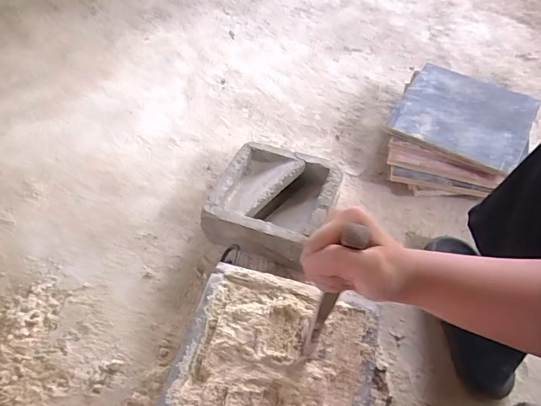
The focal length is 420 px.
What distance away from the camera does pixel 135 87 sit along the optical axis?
38.97 inches

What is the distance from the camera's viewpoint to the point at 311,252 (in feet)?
1.04

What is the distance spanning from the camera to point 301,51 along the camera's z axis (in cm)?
112.2

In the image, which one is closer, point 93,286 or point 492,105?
point 93,286

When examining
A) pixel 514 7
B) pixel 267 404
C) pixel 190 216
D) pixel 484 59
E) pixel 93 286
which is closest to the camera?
pixel 267 404

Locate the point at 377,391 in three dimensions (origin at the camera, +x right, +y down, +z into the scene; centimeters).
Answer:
(15.8, 27.7, 61.5)

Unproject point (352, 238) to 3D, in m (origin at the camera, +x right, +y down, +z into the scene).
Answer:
(0.059, 0.025, 0.299)

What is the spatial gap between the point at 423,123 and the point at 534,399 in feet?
1.64

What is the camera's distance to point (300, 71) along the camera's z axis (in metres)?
1.07

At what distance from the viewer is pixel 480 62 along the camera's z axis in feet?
3.69

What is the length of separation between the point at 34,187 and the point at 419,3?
121.6 cm

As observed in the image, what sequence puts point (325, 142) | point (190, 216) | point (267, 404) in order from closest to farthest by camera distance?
1. point (267, 404)
2. point (190, 216)
3. point (325, 142)

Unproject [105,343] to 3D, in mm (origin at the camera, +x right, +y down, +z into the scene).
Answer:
(-261, 222, 656)

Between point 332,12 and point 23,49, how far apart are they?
0.86m

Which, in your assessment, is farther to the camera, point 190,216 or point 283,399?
point 190,216

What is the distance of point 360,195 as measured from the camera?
84.7 cm

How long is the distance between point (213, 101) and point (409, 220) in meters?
0.52

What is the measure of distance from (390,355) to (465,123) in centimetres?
47.3

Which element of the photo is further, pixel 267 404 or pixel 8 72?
pixel 8 72

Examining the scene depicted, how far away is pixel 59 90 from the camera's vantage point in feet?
3.25

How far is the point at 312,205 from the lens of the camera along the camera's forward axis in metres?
0.75

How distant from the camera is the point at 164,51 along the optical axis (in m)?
1.07

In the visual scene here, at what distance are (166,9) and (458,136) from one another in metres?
0.88
